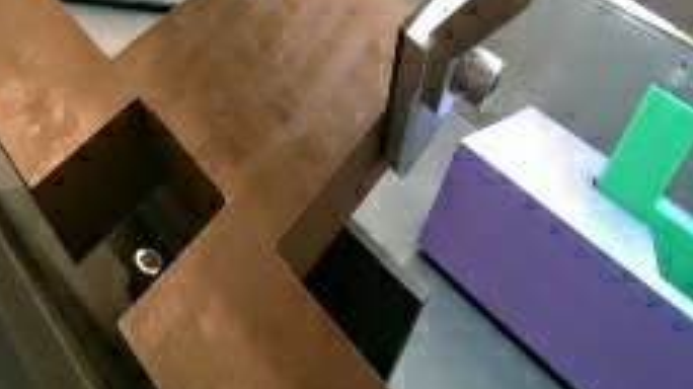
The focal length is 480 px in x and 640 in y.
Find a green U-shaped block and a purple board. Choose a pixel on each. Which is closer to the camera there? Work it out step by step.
Green U-shaped block: pixel (661, 132), depth ~ 27.3 cm
Purple board: pixel (518, 223), depth ~ 22.7 cm
Depths: 22.7 < 27.3
Closer: purple board
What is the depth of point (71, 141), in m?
0.11
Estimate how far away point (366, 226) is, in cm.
26.0
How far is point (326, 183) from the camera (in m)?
0.11
